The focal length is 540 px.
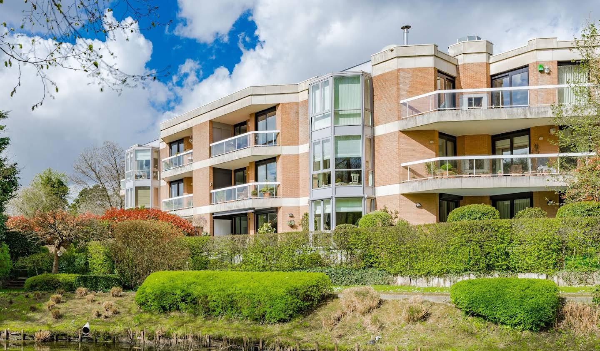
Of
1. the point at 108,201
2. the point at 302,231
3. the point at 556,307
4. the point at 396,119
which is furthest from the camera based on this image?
the point at 108,201

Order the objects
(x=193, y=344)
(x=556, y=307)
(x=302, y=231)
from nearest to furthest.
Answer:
1. (x=556, y=307)
2. (x=193, y=344)
3. (x=302, y=231)

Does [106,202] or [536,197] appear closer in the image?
[536,197]

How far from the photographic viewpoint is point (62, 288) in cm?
2216

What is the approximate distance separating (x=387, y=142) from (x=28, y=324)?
16345 millimetres

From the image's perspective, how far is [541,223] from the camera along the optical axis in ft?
52.9

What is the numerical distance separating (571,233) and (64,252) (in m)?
23.8

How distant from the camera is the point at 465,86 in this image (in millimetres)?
25922

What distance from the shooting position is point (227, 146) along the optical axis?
32.3 meters

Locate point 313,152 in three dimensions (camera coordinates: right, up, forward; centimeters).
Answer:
(69, 116, 2700)

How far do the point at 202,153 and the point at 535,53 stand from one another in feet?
65.4

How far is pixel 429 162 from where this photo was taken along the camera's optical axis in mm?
23516

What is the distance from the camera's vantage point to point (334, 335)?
14453mm

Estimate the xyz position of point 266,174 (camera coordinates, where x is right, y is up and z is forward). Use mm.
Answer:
(-1890, 71, 31062)

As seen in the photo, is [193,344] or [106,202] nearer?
[193,344]

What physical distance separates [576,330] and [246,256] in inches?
492

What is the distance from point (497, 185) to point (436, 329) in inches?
419

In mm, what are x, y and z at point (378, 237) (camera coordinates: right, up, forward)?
(2765, -2159, 19062)

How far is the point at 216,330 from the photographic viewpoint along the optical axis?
52.4 ft

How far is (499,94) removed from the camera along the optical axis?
23578 mm

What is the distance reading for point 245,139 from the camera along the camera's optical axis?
3109 cm

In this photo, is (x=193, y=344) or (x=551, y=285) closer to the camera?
(x=551, y=285)

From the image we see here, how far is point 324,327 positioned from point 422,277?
4618mm
